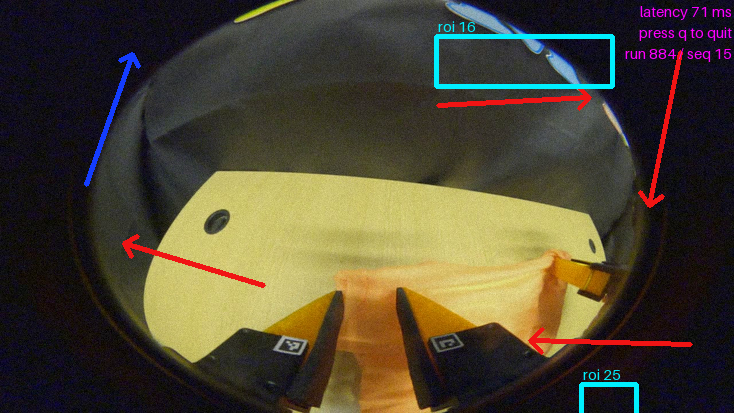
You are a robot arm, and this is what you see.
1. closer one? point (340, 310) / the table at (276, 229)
point (340, 310)
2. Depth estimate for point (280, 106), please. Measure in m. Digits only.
0.215
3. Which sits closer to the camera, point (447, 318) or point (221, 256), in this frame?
point (447, 318)
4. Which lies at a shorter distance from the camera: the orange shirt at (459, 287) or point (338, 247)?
orange shirt at (459, 287)
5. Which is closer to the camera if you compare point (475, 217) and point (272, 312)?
point (272, 312)
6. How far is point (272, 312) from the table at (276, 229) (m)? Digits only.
0.138
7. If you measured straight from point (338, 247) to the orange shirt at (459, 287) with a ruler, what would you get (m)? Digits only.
0.163
